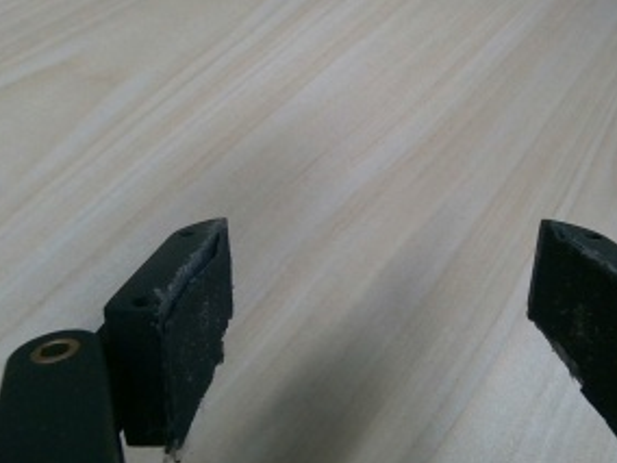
Depth reading at the surface at (483, 164)? No need to be exact. Use a full sentence.
Answer: From where the picture was taken, the surface at (483, 164) is about 0.17 meters away.
At what distance from the camera does the surface at (324, 196) appear? No need to be exact. Use a full sentence.
Answer: The scene depth at the surface at (324, 196) is 0.16 meters.
What's the camera depth reading for the surface at (35, 109)? No need to be exact. Use a full sentence.
Answer: The surface at (35, 109) has a depth from the camera of 0.17 meters.
What's the depth to the surface at (148, 411)? No need to be exact. Use a full sentence.
Answer: The surface at (148, 411) appears at a camera distance of 0.07 meters.
I need to know which of the surface at (557, 118) and the surface at (337, 309) is farther from the camera. Use a full sentence.
Answer: Of the two, the surface at (557, 118) and the surface at (337, 309), the farther is the surface at (557, 118).
In this picture, how far from the camera is the surface at (533, 407)? No need to be exact. Use a full sentence.
Answer: The z-distance from the camera to the surface at (533, 407) is 0.14 meters.
